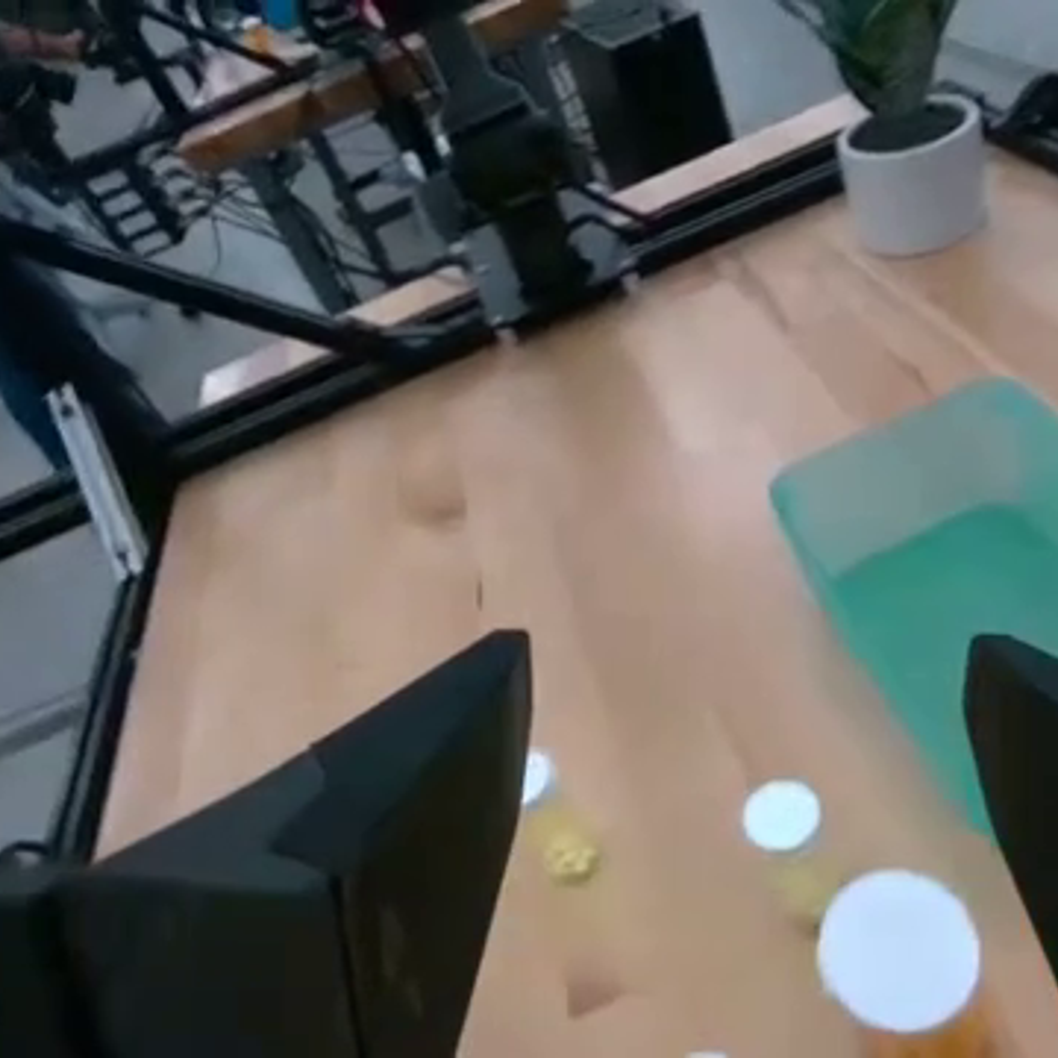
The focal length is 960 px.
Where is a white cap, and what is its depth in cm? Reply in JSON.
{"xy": [900, 944], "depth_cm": 26.3}
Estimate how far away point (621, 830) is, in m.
0.40
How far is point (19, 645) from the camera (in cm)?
232.3
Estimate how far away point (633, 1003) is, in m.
0.34
